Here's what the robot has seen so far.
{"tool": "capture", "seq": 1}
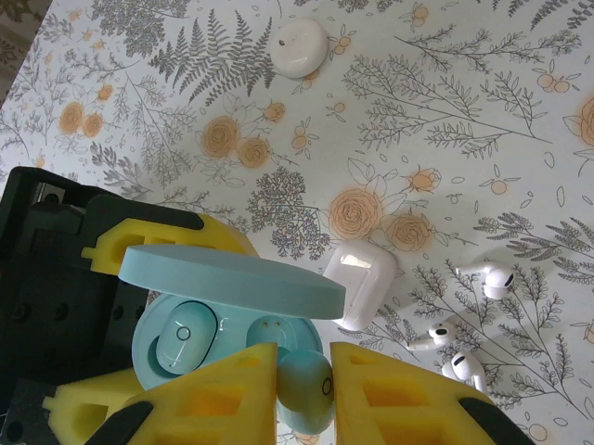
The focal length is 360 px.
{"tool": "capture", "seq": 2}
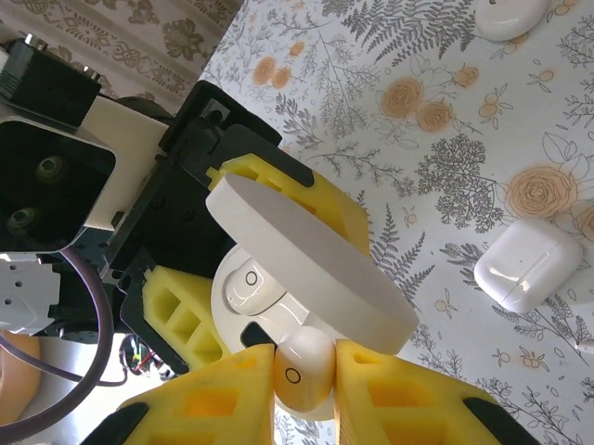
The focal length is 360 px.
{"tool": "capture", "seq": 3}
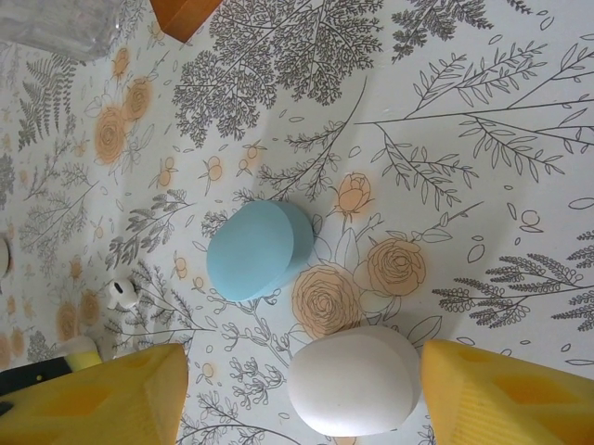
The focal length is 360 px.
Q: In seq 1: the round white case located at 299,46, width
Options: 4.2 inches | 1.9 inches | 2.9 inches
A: 1.9 inches
